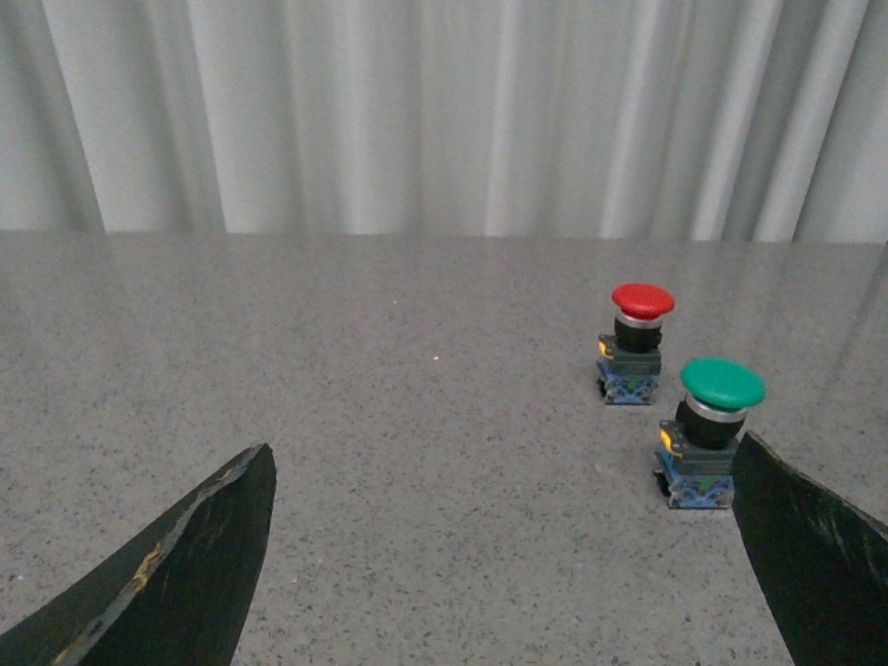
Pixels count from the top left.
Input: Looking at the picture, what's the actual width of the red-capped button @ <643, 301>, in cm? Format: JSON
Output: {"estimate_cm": 3.6}
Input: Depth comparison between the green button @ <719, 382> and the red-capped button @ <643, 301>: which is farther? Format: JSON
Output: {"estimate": "red-capped button"}
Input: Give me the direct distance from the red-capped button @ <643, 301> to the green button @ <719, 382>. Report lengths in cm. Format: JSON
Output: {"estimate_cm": 8.9}
